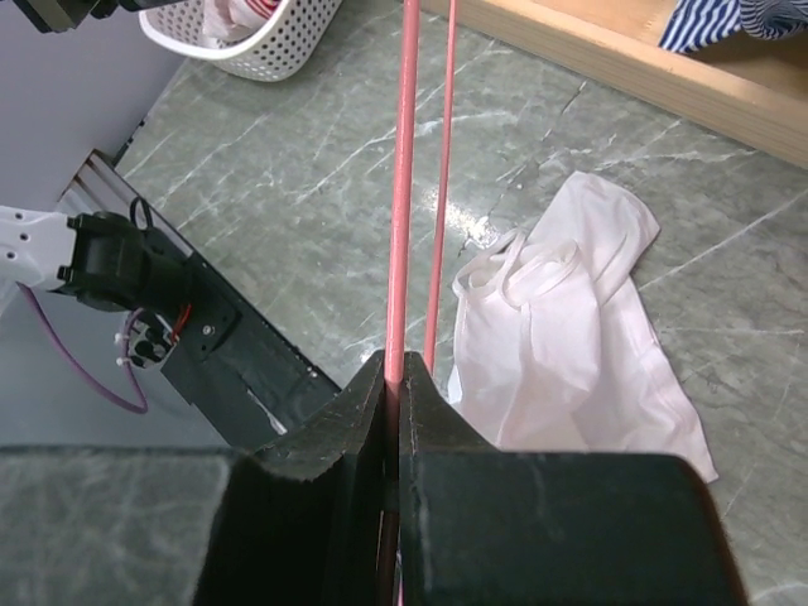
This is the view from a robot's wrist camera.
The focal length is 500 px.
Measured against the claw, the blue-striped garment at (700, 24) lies right.
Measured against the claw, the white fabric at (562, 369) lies right.
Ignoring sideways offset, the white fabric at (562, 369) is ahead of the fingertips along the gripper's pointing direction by 132 millimetres.
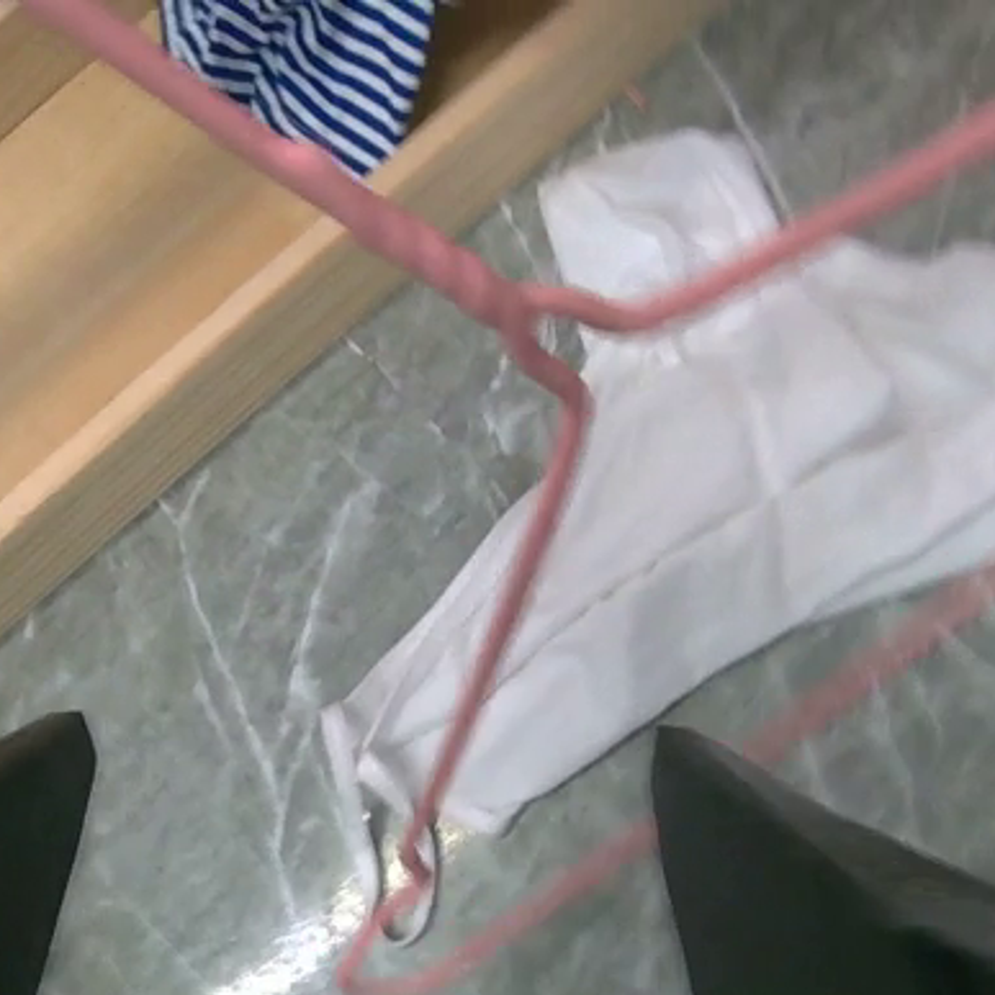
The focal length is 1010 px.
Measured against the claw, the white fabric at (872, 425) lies right.
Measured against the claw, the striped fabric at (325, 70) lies left.
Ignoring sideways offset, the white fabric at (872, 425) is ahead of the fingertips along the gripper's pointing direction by 205 millimetres.
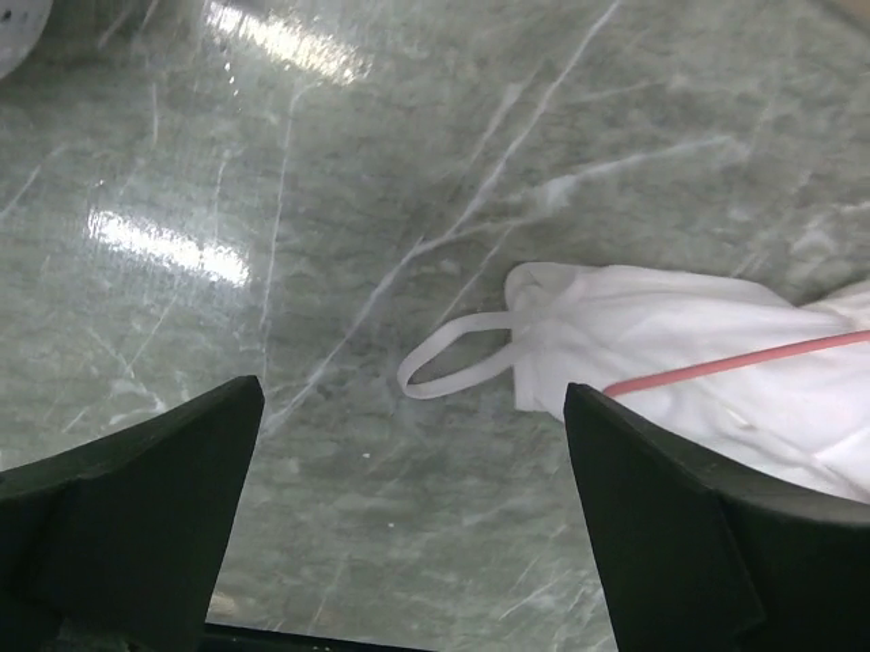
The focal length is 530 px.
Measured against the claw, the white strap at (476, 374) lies right.
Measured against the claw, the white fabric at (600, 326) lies right.
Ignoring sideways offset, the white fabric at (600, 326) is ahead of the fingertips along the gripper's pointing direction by 82 millimetres.
